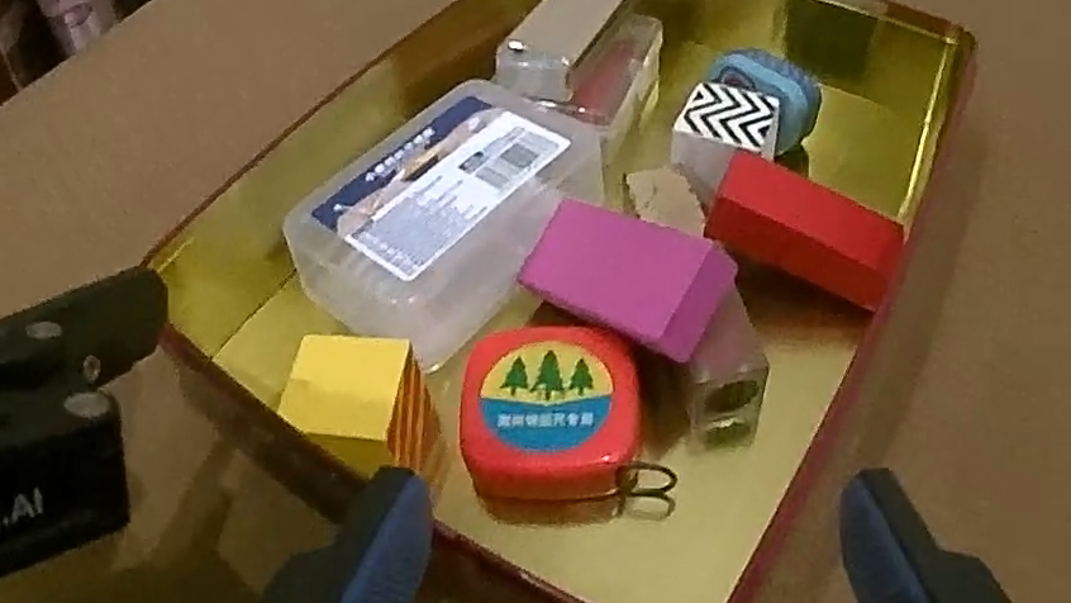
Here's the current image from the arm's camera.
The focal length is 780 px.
1. Judging by the image, how wide do you think the tape measure is? Report lengths in cm. Round it.
5 cm
2. depth of the tape measure
Report lengths in cm. Round it.
21 cm
